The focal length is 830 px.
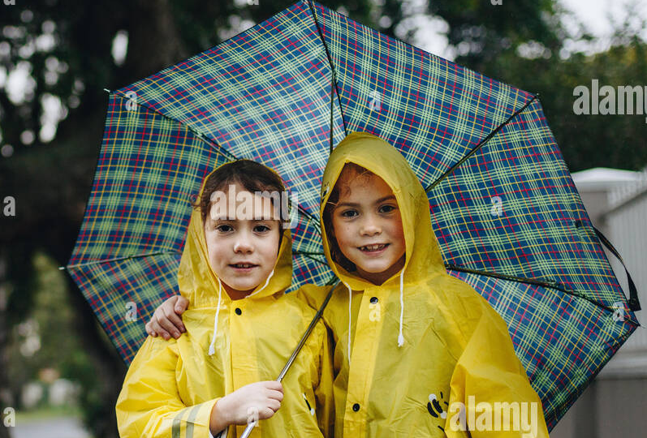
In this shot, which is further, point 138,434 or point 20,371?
point 20,371

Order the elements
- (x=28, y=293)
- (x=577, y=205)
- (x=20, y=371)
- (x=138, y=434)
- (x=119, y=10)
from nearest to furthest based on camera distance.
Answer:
(x=138, y=434), (x=577, y=205), (x=119, y=10), (x=28, y=293), (x=20, y=371)

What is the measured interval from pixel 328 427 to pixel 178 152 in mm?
1292

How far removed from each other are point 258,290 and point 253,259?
0.35 ft

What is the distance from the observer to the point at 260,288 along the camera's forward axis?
107 inches

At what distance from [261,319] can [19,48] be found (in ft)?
32.3

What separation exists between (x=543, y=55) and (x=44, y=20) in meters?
9.13

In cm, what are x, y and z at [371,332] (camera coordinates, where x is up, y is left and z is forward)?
(-37, -15, 267)

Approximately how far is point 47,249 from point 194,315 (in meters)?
9.32

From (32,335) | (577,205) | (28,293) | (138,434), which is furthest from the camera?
(32,335)

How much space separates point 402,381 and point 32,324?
3890 cm

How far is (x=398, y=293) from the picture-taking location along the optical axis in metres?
2.73

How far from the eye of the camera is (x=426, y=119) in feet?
10.3

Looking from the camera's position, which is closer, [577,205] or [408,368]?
[408,368]

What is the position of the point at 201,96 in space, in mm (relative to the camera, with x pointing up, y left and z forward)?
(485, 481, 3260)

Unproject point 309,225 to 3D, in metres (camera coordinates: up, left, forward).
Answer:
(-0.02, 0.06, 3.30)

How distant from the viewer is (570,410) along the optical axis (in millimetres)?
7004

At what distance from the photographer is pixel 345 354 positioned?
2714mm

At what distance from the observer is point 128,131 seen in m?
3.34

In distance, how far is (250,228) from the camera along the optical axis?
2.70 meters

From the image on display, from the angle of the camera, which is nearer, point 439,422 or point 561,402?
point 439,422

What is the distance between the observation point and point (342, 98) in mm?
3122

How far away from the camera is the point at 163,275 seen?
11.3 feet
